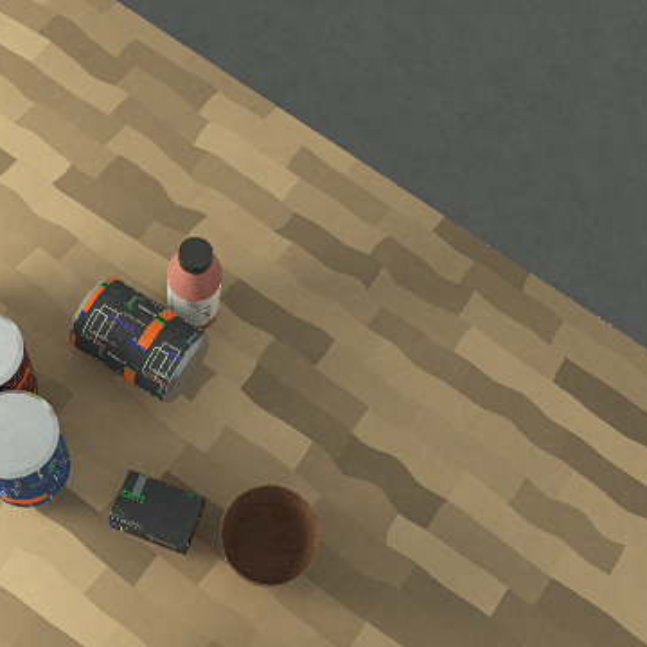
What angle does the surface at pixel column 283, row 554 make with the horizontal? 0 degrees.
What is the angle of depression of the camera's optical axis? 65 degrees.
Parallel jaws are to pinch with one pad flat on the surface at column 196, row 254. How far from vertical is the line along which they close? 0 degrees.
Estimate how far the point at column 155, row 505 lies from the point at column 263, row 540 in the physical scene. 10.2 cm.
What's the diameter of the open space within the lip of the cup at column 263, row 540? 8.2 cm.
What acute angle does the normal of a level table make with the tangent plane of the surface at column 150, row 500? 90 degrees.
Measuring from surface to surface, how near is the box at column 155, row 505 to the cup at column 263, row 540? 2.5 cm.
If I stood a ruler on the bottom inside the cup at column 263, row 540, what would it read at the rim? 6.2 cm.
